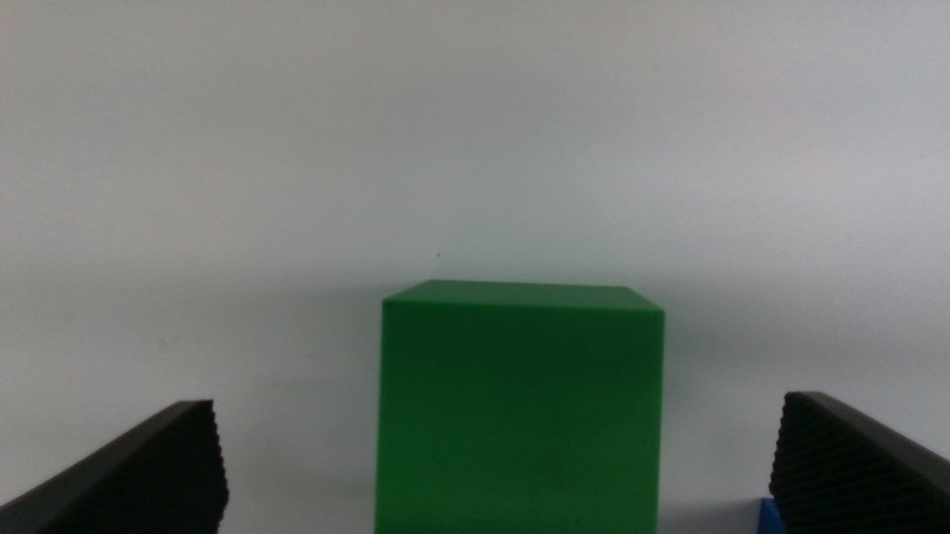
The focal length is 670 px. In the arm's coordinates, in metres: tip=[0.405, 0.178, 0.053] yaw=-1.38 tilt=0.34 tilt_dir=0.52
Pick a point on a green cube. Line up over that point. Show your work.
Green cube: pixel (523, 383)
Spot straight below the gripper: (514, 437)
Gap right in the picture: about 0.001 m
Gap up in the picture: about 0.010 m
Picture right, in the arm's axes = (cos(yaw), sin(yaw)) = (cos(-1.38), sin(-1.38)) = (0.190, -0.982)
Picture up, in the arm's axes = (-sin(yaw), cos(yaw)) = (0.982, 0.190)
Move = gap right * picture right + gap up * picture up = 0.001 * (0.190, -0.982) + 0.010 * (0.982, 0.190) = (0.010, 0.001) m
New position = tip + move = (0.405, 0.178) + (0.010, 0.001) = (0.415, 0.179) m
Length of the move = sqrt(0.010^2 + 0.001^2) = 0.010 m
Lined up before moving (within 0.02 m)? 0.010 < 0.02, so yes
